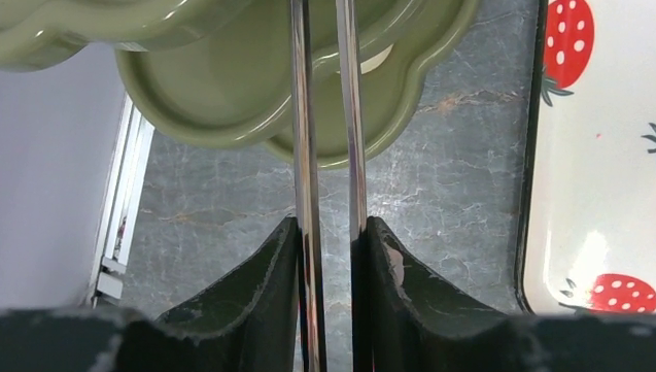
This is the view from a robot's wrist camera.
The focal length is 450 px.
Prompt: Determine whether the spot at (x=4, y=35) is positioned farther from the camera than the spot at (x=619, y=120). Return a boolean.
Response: false

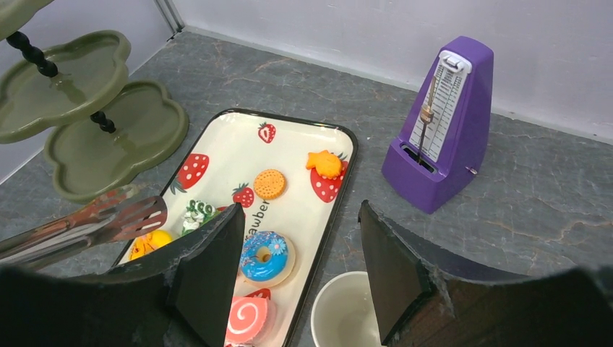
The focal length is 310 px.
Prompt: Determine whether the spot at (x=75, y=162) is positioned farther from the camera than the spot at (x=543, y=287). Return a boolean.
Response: true

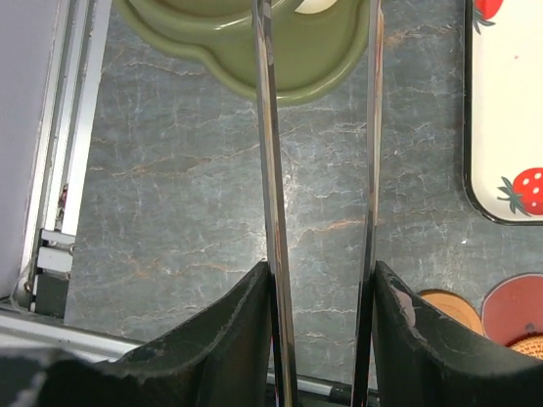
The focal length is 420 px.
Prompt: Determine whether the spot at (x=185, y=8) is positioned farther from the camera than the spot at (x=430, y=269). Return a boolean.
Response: false

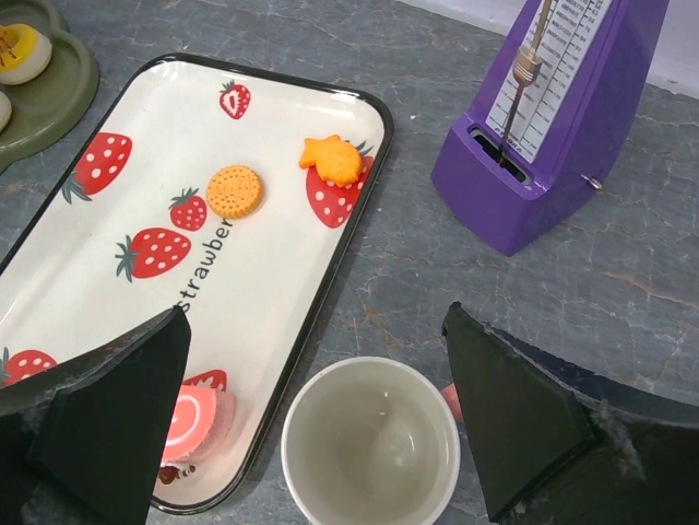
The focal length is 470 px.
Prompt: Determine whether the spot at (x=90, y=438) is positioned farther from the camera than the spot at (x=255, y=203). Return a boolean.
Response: false

